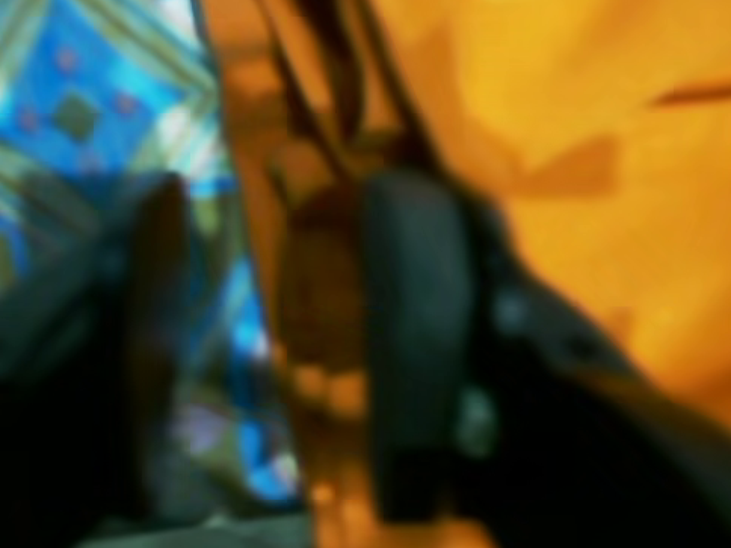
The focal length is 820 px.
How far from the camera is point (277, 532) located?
0.568 ft

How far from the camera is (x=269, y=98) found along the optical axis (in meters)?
0.146

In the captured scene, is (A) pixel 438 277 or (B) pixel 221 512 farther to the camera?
(B) pixel 221 512

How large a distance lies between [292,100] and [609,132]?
57mm

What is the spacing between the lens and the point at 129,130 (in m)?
0.147

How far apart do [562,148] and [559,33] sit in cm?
2.0

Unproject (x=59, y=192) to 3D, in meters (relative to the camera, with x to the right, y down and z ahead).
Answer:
(-0.057, -0.015, 0.149)

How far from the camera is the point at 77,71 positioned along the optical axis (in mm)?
144

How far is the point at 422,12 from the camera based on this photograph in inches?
5.38

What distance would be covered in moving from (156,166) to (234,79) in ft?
0.071

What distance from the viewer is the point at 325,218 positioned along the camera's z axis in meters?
0.151

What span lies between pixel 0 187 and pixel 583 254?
0.109m

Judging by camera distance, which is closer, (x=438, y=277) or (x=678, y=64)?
(x=438, y=277)

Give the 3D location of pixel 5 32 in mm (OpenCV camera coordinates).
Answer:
(-64, -43, 141)

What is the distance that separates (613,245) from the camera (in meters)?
0.157

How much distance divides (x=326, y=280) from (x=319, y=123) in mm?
29

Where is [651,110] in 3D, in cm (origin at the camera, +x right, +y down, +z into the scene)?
(5.1, -2.9, 15.2)

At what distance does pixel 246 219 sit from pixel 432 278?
64 millimetres

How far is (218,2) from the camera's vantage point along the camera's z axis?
5.56 inches

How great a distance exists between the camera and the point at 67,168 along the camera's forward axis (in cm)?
14.8
